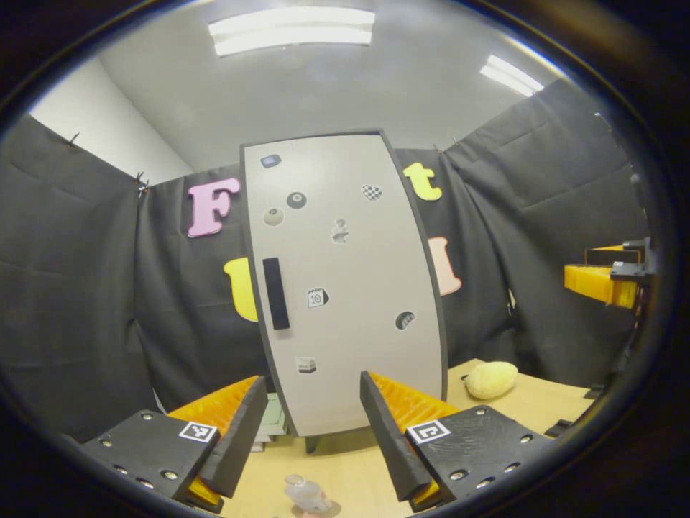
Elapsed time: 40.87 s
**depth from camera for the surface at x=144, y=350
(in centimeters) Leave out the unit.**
72.2

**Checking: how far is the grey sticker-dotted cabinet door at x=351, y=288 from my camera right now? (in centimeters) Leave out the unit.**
48.4

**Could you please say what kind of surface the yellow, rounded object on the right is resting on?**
It is resting on a light wooden tabletop.

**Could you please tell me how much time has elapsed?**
The elapsed time is 40.87 s.

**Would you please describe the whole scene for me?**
A tall, light grey cabinet with a black handle and several stickers on its door stands in the middle, with colourful letters on the black curtains behind it. Black and orange gripper fingers reach in from the bottom, and a yellow, rounded object and a small, pale figure-like item rest nearby. Bright ceiling lights shine overhead.

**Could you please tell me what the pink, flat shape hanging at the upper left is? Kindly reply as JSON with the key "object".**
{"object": "letter F"}

